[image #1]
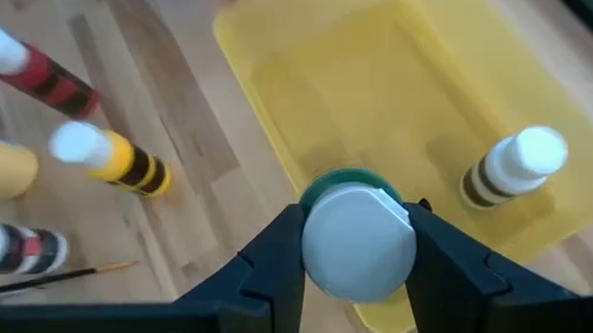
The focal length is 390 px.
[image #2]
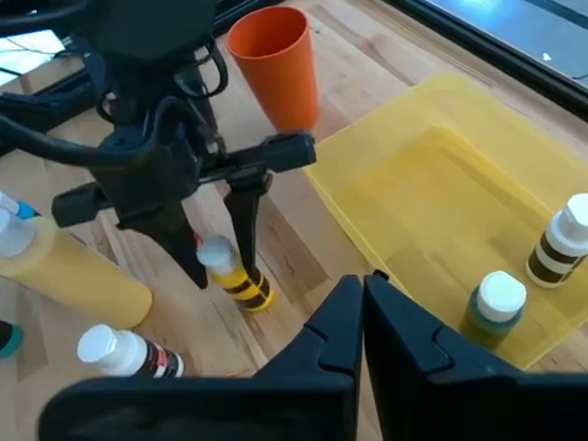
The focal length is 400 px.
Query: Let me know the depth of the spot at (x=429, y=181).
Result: It's 16.0 in away.
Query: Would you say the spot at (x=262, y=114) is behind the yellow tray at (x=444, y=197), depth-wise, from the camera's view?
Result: Yes
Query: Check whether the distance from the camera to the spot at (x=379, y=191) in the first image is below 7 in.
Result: Yes
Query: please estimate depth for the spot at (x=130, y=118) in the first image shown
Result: Approximately 13.9 in.
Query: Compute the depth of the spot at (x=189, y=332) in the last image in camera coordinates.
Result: Looks like 15.2 in.
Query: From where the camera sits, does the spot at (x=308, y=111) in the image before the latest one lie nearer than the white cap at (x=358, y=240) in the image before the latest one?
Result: No
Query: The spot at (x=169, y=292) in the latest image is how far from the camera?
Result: That's 16.3 in.
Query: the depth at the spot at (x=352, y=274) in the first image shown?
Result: Somewhere near 3.5 in.
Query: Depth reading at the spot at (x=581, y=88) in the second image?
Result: Somewhere near 15.6 in.
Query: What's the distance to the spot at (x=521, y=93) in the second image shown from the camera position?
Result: It's 17.2 in away.
